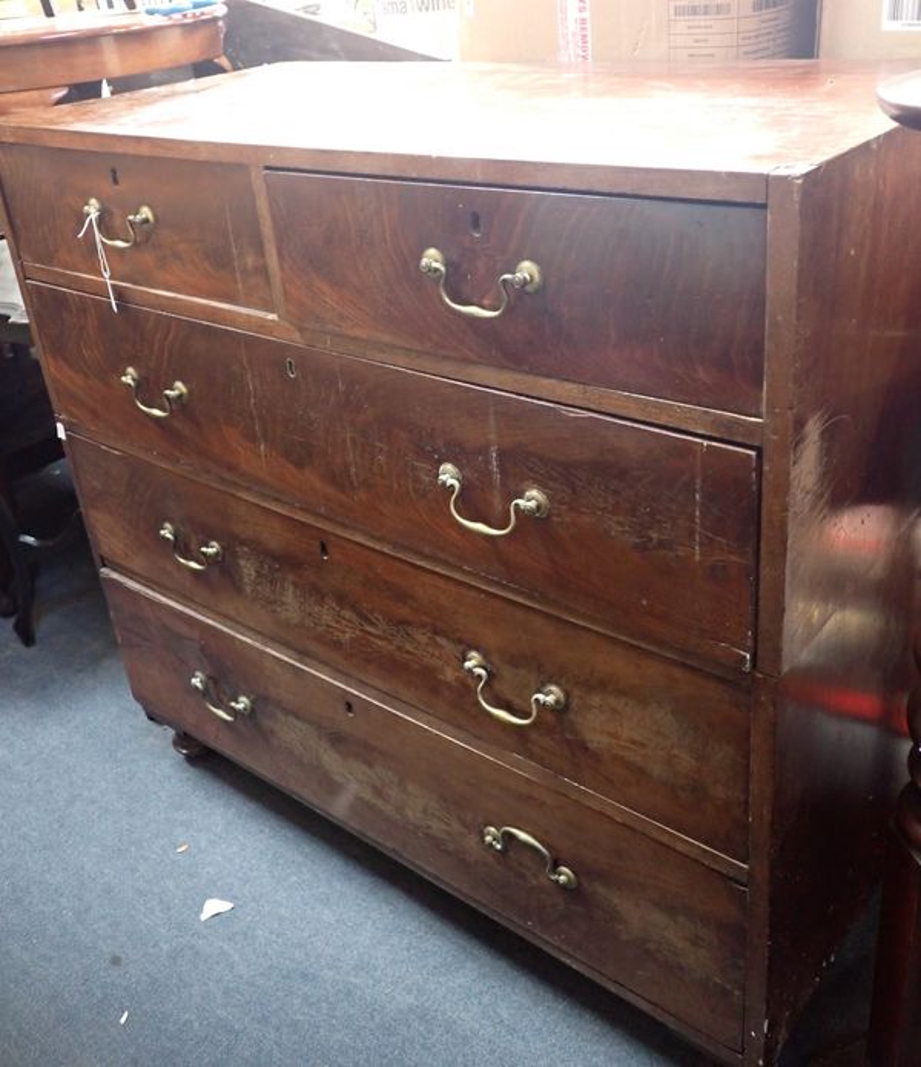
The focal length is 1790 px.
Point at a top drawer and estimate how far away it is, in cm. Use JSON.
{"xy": [579, 306], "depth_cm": 160.2}
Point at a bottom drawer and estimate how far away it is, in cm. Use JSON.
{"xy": [450, 812], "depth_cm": 208.7}
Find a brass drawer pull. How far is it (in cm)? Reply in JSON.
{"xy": [513, 280], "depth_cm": 161.8}
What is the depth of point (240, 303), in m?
1.946
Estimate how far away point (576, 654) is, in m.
1.803
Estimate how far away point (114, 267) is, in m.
2.096
